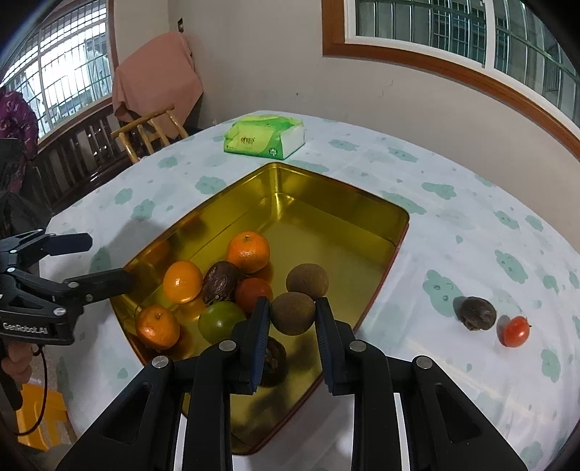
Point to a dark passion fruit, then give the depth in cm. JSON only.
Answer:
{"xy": [476, 313], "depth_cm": 13.6}

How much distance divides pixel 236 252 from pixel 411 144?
466mm

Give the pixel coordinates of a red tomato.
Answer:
(514, 331)

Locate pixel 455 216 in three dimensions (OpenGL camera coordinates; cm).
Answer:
(23.9, 4.3, -25.9)

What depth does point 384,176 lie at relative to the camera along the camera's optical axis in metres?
0.325

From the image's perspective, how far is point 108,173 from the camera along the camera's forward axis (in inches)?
57.82

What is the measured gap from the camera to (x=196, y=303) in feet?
0.617

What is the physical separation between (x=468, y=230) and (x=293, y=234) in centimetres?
24.6

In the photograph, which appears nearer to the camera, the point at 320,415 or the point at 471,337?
the point at 320,415

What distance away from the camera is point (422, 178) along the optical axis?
0.327m

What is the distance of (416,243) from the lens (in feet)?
0.744

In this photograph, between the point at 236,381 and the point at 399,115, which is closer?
the point at 236,381

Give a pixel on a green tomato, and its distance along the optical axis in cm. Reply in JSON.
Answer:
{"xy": [220, 321], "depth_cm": 14.4}

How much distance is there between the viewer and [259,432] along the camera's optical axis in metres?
0.115

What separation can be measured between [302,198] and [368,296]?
0.469 ft

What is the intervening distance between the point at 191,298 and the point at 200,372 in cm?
12.4

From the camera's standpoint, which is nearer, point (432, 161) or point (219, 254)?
point (219, 254)

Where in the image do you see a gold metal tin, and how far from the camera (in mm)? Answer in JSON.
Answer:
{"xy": [326, 203], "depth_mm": 253}

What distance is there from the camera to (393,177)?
32.6cm

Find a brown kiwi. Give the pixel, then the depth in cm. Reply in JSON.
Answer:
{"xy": [307, 282], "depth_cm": 12.4}

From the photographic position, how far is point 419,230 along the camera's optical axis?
0.790 ft

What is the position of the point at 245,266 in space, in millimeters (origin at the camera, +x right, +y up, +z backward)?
(-39, -18, -191)

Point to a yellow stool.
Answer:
(29, 405)
